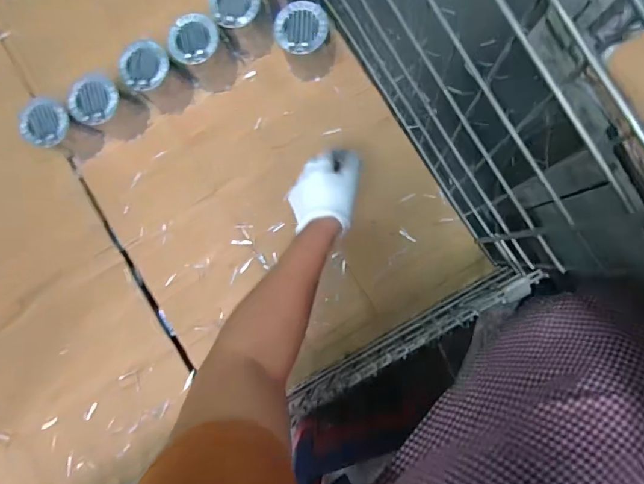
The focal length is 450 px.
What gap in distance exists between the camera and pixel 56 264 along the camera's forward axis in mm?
926

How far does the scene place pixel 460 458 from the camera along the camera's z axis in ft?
1.464

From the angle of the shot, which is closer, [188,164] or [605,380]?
[605,380]

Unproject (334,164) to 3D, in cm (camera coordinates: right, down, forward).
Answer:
(1.6, -9.9, 57.1)

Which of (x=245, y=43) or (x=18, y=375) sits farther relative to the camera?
(x=18, y=375)

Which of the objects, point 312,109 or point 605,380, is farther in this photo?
point 312,109

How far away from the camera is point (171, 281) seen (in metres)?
0.869

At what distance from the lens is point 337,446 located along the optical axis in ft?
3.500

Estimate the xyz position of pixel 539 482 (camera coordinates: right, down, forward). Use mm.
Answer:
(202, 222, 404)

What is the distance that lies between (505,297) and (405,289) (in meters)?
0.239

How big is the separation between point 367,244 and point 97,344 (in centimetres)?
56.0

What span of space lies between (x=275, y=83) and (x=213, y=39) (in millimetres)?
136

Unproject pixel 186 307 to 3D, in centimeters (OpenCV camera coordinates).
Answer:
(-25.9, 12.5, 86.6)

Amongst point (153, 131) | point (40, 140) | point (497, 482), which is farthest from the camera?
point (153, 131)

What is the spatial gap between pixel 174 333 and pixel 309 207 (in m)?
0.463

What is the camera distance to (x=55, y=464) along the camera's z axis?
894mm

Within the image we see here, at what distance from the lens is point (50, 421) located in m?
0.890

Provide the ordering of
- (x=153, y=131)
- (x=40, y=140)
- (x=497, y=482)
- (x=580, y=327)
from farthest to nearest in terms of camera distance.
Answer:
(x=153, y=131), (x=40, y=140), (x=580, y=327), (x=497, y=482)

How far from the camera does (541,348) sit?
0.533 meters

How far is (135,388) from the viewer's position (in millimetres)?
867

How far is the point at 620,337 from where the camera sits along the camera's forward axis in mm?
488

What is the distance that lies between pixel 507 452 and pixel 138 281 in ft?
2.332

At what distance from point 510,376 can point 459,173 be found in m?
0.562
